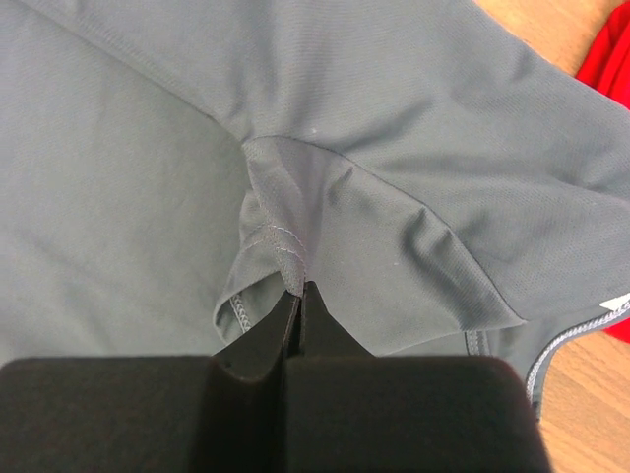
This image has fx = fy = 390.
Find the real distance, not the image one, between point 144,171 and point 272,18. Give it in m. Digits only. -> 0.095
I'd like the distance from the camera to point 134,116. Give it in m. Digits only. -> 0.184
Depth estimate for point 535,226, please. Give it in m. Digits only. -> 0.175
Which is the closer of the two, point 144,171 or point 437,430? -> point 437,430
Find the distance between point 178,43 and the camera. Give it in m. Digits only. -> 0.176
